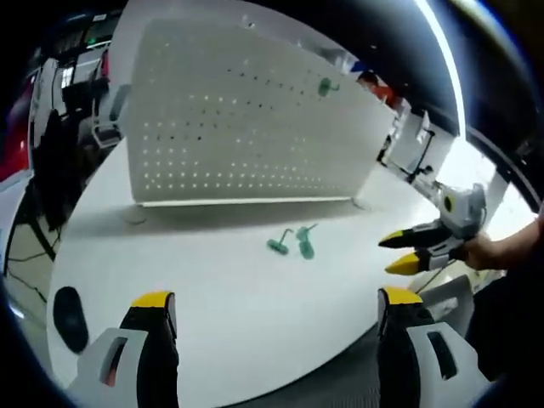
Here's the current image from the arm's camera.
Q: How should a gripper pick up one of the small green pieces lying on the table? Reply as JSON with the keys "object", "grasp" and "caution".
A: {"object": "small green piece on the table", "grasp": "close the fingers gently around its thicker end", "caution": "avoid bending the thin stem or knocking the piece beside it"}
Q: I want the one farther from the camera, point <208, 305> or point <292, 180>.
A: point <292, 180>
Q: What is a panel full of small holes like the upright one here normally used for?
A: Hanging tools or small items on hooks
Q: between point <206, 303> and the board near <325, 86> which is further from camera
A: board near <325, 86>
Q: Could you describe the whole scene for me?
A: A wide-angle view shows a white work surface with an upright panel full of holes and a few small green pieces. Black, white and yellow gripper fingers reach in from the bottom edge, and a similar gripper is near a person's hand at the right. The background looks like a cluttered indoor workspace.
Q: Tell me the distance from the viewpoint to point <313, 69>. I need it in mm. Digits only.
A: 284
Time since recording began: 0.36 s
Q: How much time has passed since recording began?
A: 0.36 s
